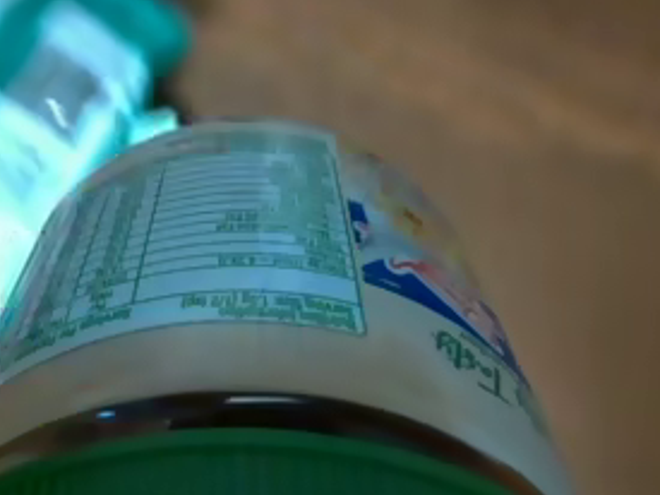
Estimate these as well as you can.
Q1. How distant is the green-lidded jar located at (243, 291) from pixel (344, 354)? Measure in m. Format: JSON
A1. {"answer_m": 0.012}

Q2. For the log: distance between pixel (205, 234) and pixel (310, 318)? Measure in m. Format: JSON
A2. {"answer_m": 0.017}

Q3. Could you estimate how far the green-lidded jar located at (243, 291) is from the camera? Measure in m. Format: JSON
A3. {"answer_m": 0.075}

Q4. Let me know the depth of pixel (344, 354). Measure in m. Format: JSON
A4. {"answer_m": 0.070}

